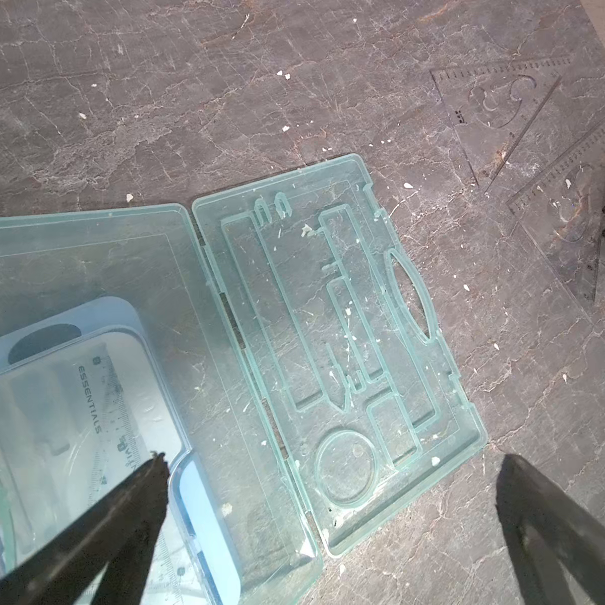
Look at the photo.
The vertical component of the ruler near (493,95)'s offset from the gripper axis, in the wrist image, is 0.099m up.
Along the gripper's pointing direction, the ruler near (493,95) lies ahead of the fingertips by 0.372m.
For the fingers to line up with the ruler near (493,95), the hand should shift 0.182m right.
